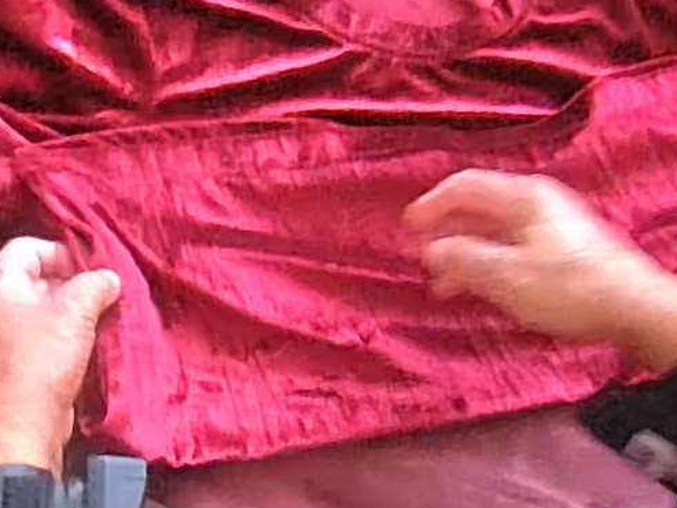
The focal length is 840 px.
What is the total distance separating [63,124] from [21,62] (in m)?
0.05

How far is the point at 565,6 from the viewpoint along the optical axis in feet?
1.87

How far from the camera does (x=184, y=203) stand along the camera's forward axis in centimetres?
54.1

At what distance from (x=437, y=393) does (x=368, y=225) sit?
0.11 metres

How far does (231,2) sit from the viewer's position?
0.56m

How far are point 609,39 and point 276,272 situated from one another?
0.27 metres

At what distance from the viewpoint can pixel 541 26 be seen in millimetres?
557

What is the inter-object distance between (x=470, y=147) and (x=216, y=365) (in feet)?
0.69

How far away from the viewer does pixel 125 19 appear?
55.2 centimetres

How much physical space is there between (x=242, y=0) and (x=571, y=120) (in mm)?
227

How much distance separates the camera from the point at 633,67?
1.829ft

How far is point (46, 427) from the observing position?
0.41m

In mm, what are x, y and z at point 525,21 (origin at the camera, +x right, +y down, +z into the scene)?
(122, -152, 558)

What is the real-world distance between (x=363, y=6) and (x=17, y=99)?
0.757 ft

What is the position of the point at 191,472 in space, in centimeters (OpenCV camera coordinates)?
(-9.0, 13.4, 50.6)

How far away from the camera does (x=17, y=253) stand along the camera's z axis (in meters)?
0.47

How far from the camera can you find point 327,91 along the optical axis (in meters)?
0.55

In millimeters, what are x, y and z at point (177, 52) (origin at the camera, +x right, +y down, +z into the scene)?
(-106, -131, 554)
